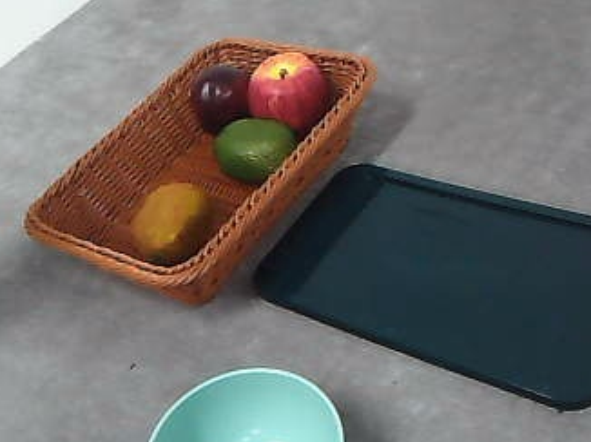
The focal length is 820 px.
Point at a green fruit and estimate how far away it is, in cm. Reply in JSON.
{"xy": [254, 149], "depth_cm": 67.1}
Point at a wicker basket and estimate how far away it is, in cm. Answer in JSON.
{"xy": [107, 196], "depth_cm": 72.1}
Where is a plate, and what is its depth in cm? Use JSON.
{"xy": [463, 283], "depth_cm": 58.6}
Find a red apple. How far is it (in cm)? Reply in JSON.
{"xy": [287, 91], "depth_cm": 68.4}
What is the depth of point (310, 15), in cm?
90.8
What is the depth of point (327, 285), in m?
0.617
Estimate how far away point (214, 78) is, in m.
0.730
